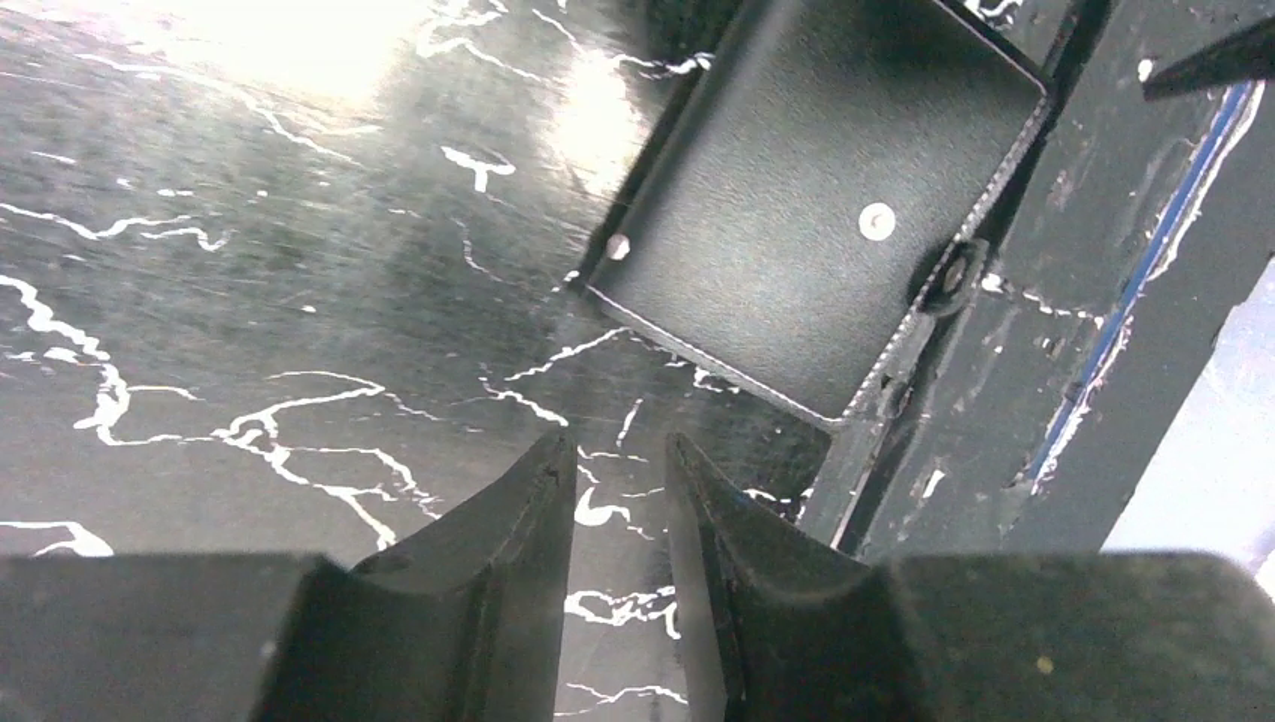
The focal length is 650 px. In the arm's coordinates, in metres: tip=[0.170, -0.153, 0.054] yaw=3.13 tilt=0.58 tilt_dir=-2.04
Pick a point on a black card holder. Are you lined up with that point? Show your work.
Black card holder: pixel (851, 136)
Going straight down, the gripper lands at: (578, 381)
Error right in the image ≈ 0.064 m
Error up in the image ≈ 0.066 m
Image right, in the arm's axes = (cos(yaw), sin(yaw)) = (cos(3.13), sin(3.13)) = (-1.000, 0.012)
Image up, in the arm's axes = (-sin(yaw), cos(yaw)) = (-0.012, -1.000)
Move = error right × image right + error up × image up = 0.064 × (-1.000, 0.012) + 0.066 × (-0.012, -1.000) = (-0.065, -0.065) m
Goal = tip + move = (0.170, -0.153) + (-0.065, -0.065) = (0.105, -0.218) m
Length of the move = √((-0.065)² + (-0.065)²) = 0.092 m
Lined up (within 0.02 m)? 0.092 ≥ 0.02, so no
